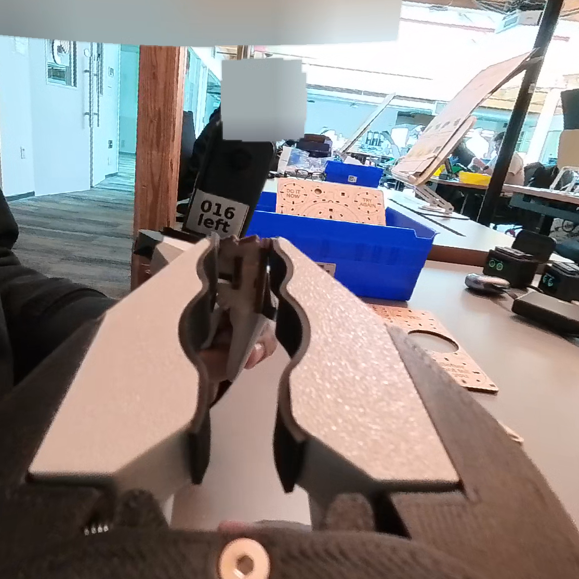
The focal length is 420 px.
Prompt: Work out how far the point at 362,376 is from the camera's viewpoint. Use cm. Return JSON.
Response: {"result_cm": 8.3}

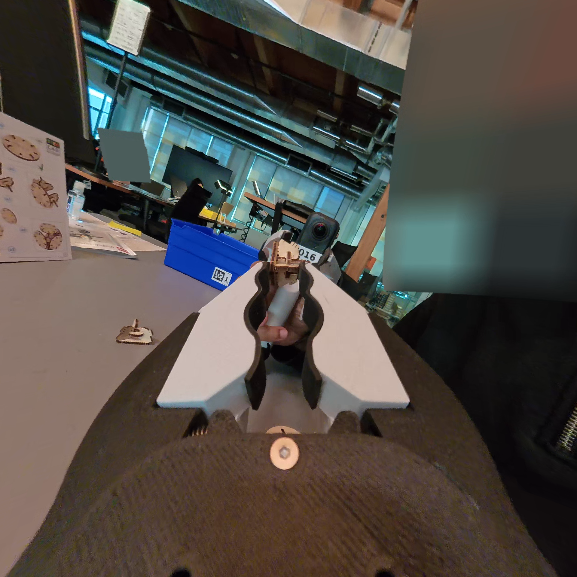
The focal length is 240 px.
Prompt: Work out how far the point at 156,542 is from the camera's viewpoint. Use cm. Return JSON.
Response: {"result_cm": 3.9}

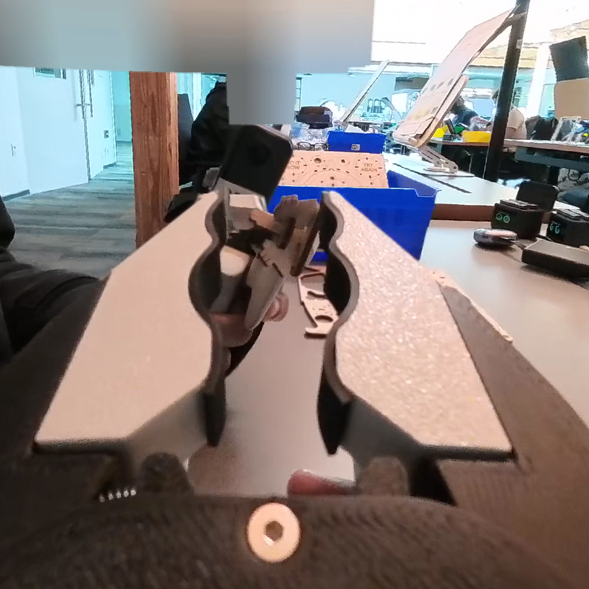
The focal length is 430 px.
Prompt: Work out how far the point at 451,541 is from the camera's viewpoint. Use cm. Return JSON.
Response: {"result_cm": 5.5}

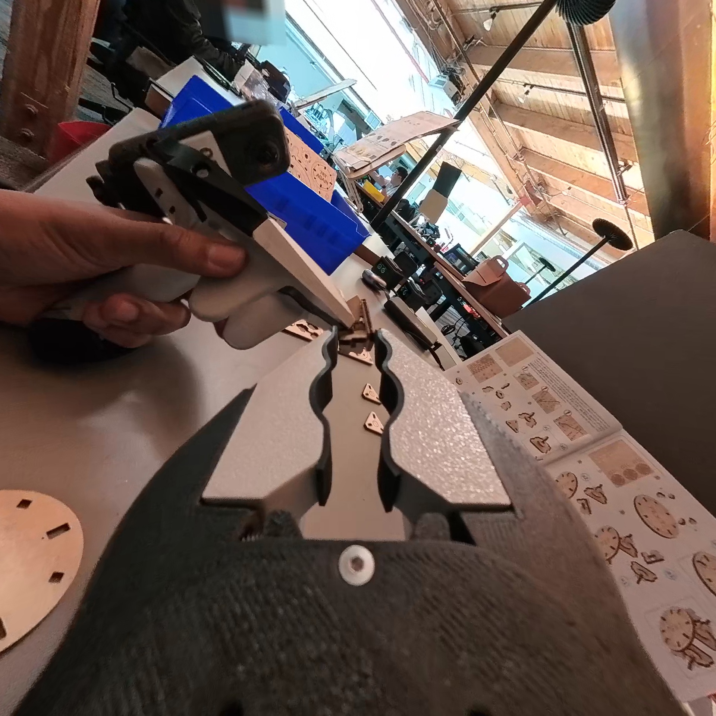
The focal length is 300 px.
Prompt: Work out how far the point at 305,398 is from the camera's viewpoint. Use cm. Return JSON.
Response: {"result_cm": 9.1}

